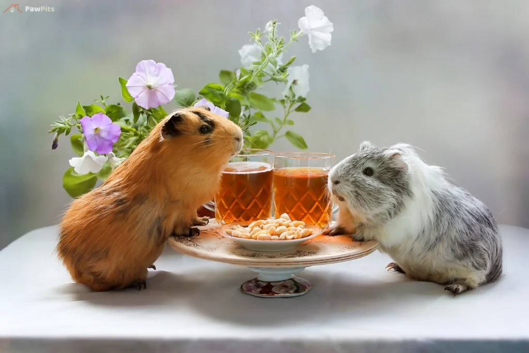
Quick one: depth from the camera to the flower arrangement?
886 mm
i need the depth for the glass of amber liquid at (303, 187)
785 mm
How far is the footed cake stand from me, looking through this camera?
679 mm
